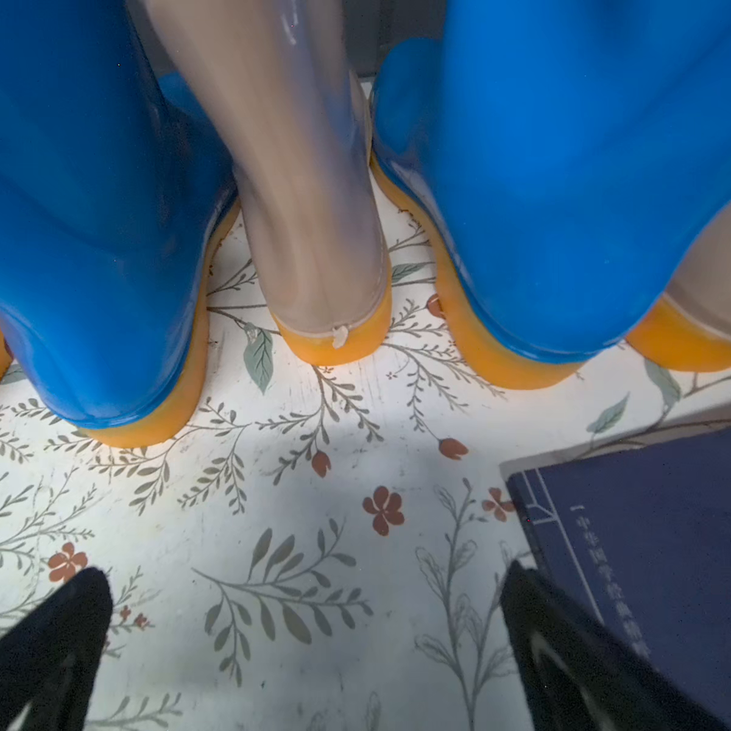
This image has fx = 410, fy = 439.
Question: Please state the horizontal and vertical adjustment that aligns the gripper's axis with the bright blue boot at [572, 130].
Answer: 7.6 centimetres to the right, 9.0 centimetres up

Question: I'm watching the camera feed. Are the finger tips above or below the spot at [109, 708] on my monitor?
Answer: above

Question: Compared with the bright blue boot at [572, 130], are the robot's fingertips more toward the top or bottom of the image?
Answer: bottom

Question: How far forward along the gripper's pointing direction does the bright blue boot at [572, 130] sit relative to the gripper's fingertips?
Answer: 7.4 centimetres

